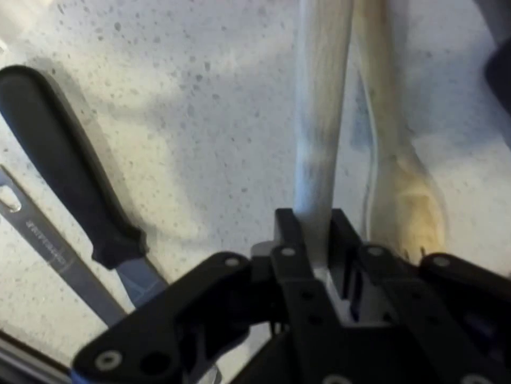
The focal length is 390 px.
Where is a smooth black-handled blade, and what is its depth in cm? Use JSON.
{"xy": [68, 162], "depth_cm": 22.3}
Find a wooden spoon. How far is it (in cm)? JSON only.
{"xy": [416, 213], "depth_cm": 27.9}
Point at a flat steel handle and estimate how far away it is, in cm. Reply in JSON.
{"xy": [51, 248], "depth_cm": 25.9}
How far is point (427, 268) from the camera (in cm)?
11.7
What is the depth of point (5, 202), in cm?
24.3
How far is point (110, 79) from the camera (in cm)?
22.5
